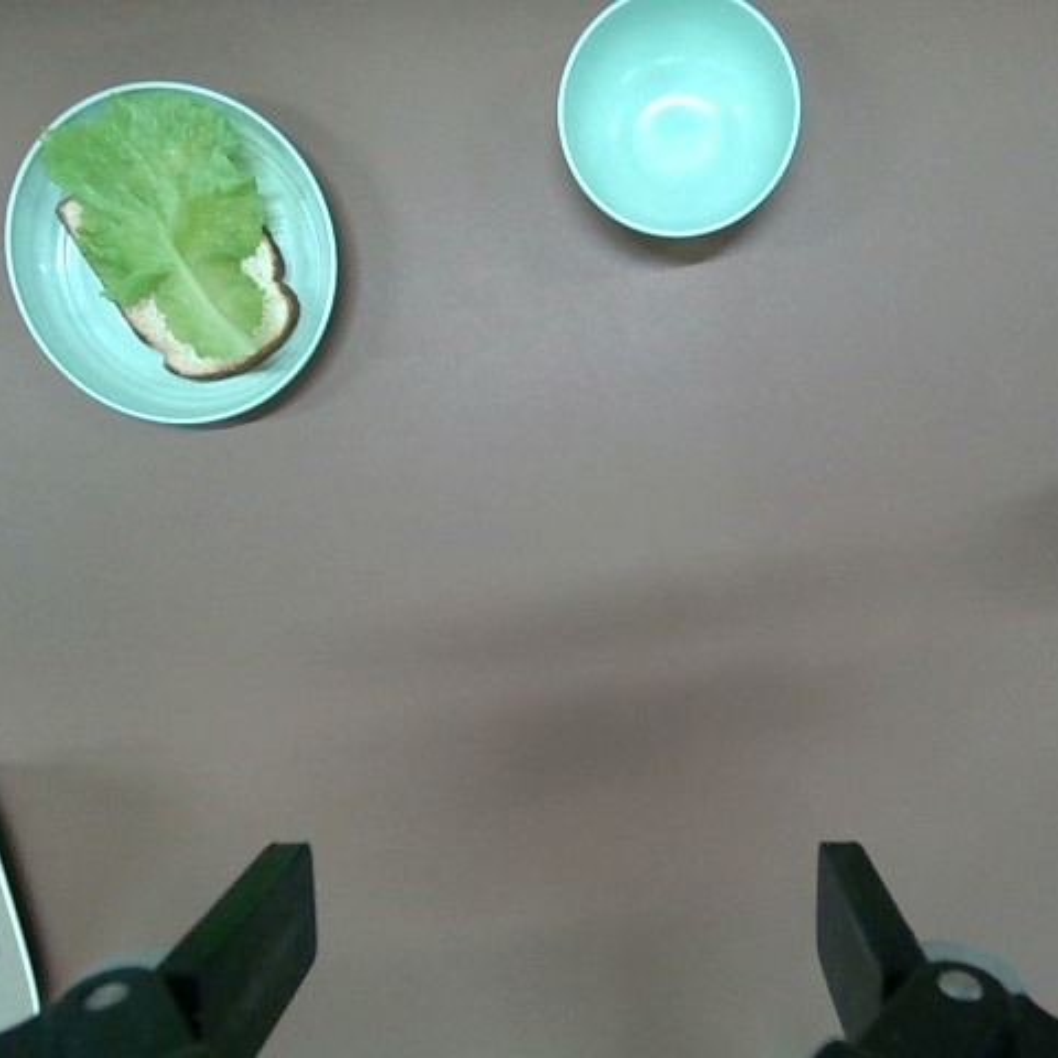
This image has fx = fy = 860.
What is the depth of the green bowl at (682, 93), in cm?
48.9
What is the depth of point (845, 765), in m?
0.586
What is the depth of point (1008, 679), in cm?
57.7
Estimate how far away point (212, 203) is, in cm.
50.8
